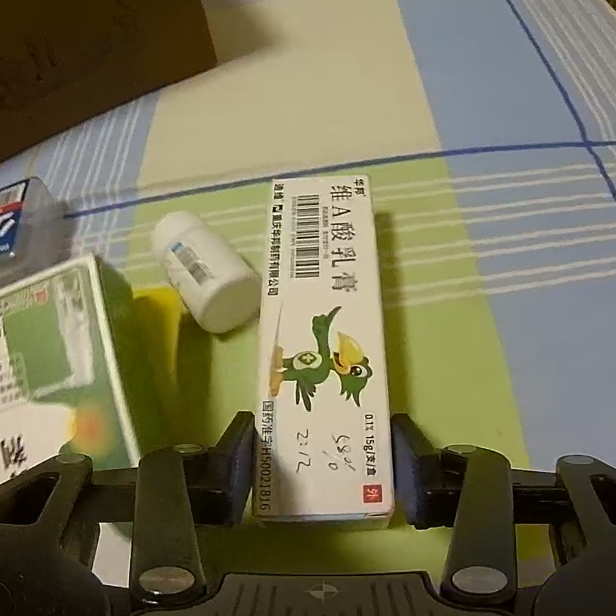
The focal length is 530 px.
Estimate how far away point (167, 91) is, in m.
0.282
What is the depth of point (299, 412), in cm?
13.5
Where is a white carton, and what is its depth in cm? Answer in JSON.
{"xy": [321, 421], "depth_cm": 13.3}
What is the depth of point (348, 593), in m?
0.056
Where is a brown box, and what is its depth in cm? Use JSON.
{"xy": [56, 6], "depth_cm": 21.4}
